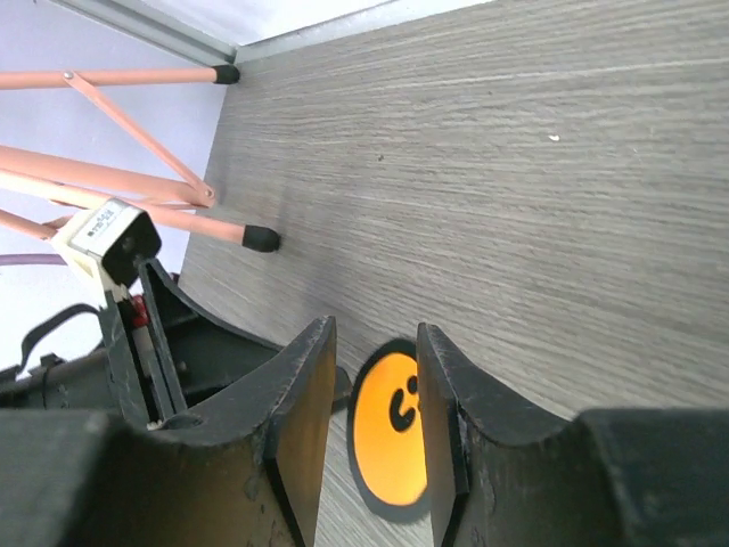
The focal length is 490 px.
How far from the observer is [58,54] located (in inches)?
19.34

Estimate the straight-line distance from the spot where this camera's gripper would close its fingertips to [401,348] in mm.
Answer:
116

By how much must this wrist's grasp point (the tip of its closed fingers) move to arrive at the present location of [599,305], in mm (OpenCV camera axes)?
(87, -5, 34)

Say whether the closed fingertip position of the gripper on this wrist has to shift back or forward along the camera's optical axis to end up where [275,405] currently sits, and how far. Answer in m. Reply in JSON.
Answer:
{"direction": "back", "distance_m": 0.067}

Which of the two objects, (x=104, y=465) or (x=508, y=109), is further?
(x=508, y=109)

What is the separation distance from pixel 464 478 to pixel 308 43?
0.405 meters

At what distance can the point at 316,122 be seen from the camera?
371mm

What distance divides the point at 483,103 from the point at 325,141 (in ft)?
0.469

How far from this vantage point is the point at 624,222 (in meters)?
0.181

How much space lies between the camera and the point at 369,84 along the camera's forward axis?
0.326m

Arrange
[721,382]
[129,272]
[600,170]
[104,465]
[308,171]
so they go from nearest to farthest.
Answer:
[104,465] < [721,382] < [600,170] < [129,272] < [308,171]

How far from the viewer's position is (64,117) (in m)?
0.507

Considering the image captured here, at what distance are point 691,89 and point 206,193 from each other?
407 mm

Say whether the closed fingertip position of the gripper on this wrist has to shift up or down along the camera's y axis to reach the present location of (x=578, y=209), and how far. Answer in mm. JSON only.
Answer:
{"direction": "up", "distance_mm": 43}

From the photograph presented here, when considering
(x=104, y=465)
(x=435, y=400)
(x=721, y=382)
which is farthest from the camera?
(x=721, y=382)

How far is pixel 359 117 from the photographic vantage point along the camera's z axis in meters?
0.329

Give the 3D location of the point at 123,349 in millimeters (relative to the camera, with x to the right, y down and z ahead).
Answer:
(-113, 35, 233)

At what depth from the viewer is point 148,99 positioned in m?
0.550

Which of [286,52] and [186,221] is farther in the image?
[286,52]

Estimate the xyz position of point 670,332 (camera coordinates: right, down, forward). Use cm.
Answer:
(10.4, 2.0, 16.3)

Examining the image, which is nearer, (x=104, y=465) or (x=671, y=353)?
(x=104, y=465)

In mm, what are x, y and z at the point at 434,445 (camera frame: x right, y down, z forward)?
(14, 34, 96)

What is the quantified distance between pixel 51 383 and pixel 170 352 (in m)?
0.055

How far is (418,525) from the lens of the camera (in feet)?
0.769

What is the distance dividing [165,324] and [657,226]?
0.218 meters

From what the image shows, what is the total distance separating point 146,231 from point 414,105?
17.4cm

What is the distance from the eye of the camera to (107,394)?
0.768 ft
